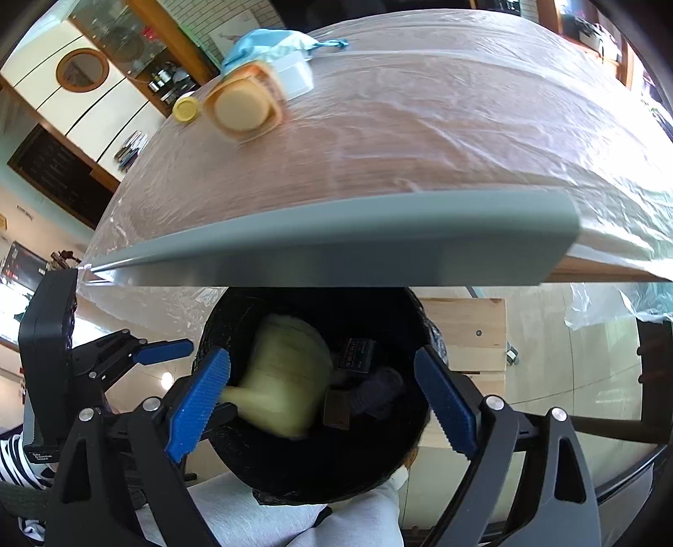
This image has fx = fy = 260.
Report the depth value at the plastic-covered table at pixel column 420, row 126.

94 mm

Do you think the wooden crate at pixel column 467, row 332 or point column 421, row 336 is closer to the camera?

point column 421, row 336

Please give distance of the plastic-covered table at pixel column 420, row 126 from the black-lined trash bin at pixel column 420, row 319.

129 mm

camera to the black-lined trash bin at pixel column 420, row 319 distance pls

177 mm

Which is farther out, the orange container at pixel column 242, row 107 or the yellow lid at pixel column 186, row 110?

the yellow lid

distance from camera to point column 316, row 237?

69 mm

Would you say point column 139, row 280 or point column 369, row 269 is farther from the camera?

point column 139, row 280

